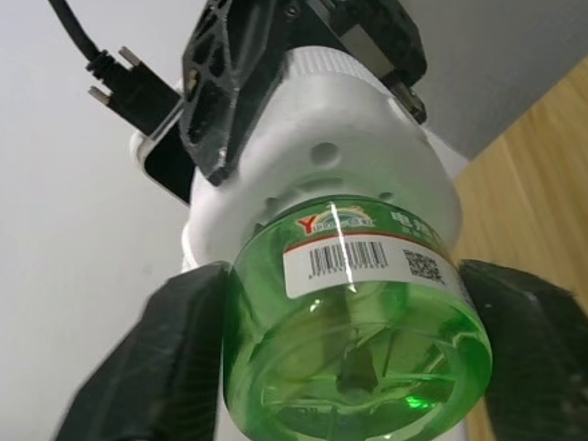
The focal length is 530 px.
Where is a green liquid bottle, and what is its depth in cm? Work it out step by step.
Location: (358, 346)
Opposite edges: (226, 329), (483, 329)
Size in pixels = 483 - 226 = 257 px
Physical size ≈ 3.9 cm
Depth = focal length · physical size / size in pixels = 530 · 3.9 / 257 = 8.0 cm
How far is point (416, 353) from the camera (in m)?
0.09
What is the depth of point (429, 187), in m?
0.11
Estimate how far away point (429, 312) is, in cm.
8.2
